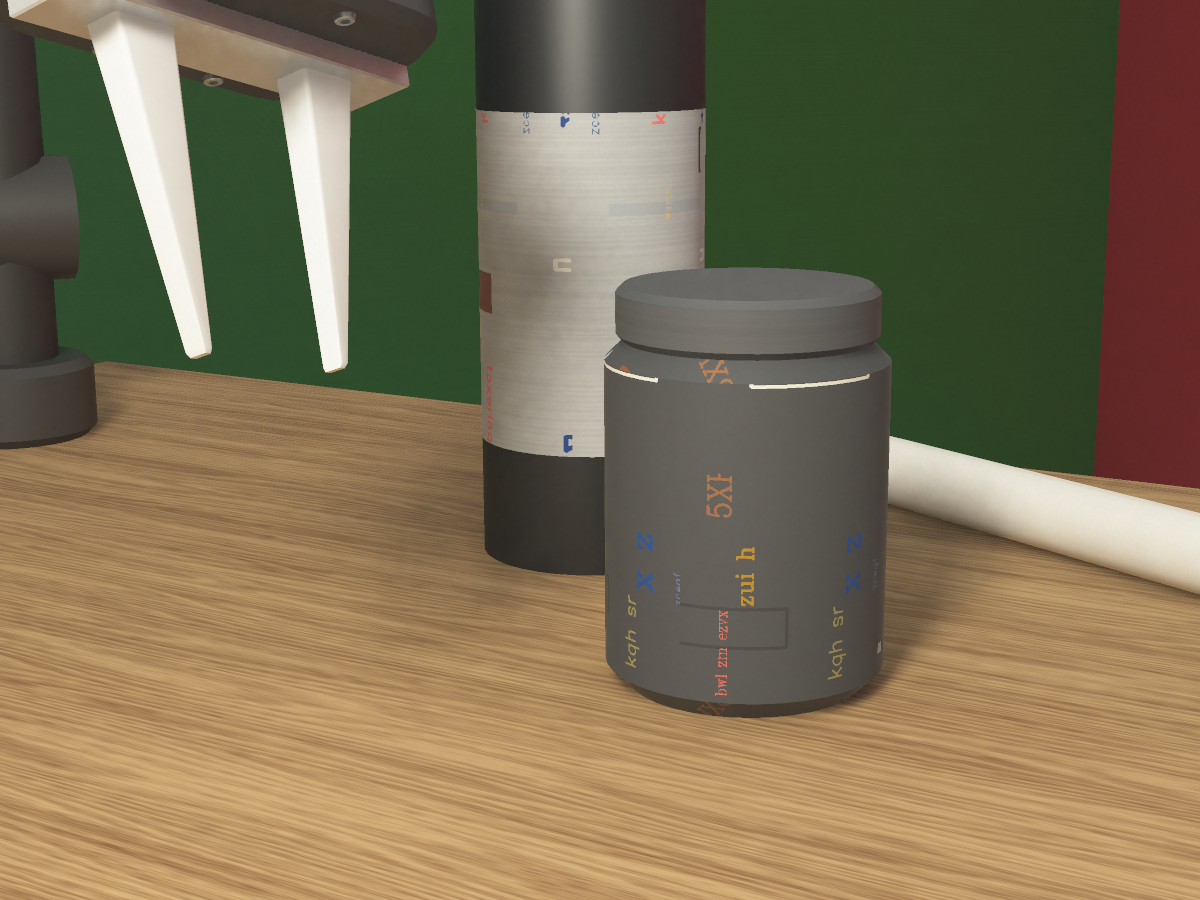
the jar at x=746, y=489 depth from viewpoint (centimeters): 46.3
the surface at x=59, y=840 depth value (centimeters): 41.2
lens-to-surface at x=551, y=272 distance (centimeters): 58.9
